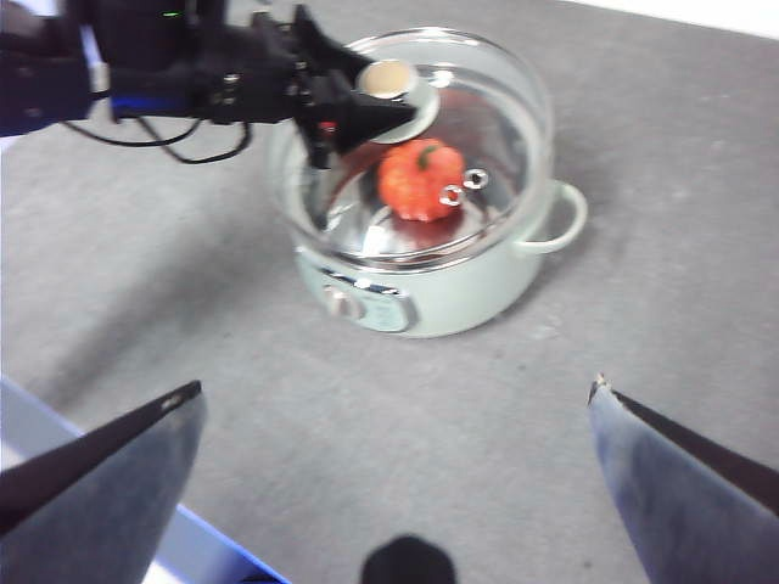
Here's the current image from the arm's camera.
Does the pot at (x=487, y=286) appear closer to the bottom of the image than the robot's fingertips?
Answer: no
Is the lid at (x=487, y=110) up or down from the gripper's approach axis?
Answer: up
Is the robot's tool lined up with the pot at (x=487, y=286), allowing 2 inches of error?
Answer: no
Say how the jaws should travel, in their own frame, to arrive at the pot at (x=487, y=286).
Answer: right: 7.5 centimetres, down: 9.1 centimetres, forward: 31.4 centimetres
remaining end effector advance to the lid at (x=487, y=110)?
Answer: 42.8 centimetres
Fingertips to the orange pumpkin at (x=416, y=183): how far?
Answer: 39.4 centimetres
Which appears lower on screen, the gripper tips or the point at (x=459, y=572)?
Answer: the point at (x=459, y=572)
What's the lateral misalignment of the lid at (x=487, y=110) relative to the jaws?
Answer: right: 8.4 centimetres
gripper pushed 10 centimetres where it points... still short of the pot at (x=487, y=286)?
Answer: yes
